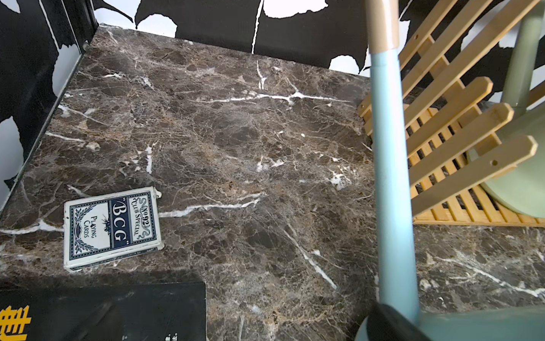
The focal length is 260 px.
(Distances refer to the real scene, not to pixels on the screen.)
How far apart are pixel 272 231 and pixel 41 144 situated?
30.0 centimetres

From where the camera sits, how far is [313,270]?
0.311m

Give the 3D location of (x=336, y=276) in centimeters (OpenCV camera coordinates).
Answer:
(7.4, 11.8, 31.7)

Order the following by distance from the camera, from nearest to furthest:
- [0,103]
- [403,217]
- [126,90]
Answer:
[403,217] → [0,103] → [126,90]

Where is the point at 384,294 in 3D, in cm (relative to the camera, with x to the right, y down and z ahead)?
(7.9, 8.4, 19.7)

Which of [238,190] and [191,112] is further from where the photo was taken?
[191,112]

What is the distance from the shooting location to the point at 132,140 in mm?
322

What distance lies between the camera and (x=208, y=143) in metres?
0.355

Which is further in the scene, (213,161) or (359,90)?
(359,90)

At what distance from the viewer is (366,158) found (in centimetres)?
43.0

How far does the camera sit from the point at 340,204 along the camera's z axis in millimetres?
371

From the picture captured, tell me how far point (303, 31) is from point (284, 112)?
155 mm

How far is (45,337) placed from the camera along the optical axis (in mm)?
191

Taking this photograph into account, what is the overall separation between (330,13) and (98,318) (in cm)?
50.1

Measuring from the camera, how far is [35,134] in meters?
0.324

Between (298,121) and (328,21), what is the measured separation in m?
0.180

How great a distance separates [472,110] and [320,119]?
197 millimetres

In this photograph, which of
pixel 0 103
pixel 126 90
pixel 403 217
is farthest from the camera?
pixel 126 90

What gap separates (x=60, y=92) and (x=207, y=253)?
0.341 m

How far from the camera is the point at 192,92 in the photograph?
0.394 m

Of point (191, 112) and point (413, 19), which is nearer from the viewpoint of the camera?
point (191, 112)

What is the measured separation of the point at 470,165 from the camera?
0.731ft

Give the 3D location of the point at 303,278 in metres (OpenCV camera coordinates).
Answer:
(0.033, 0.116, 0.302)
